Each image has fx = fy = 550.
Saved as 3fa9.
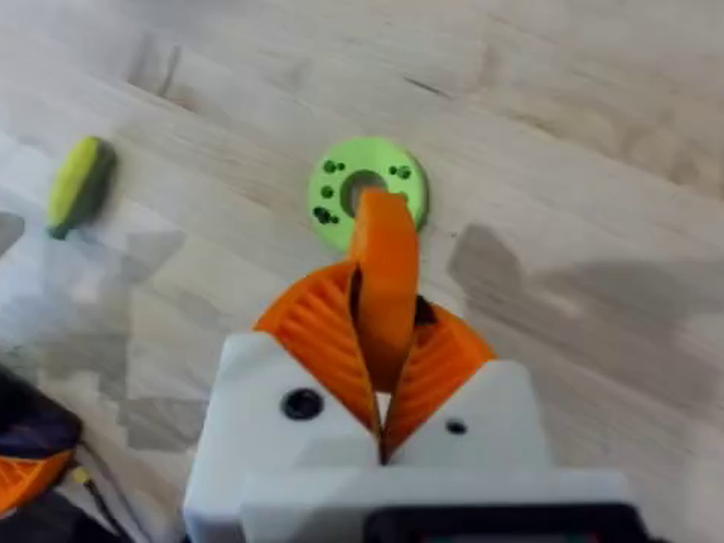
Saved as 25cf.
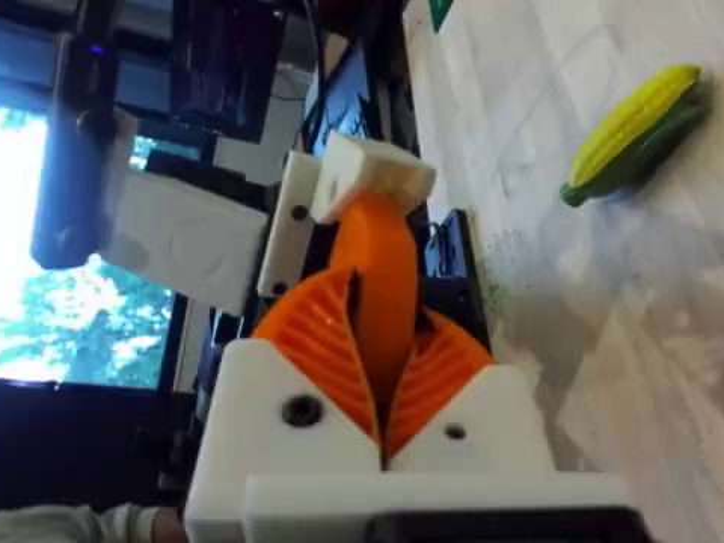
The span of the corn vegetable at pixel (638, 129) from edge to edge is 1.6 inches.
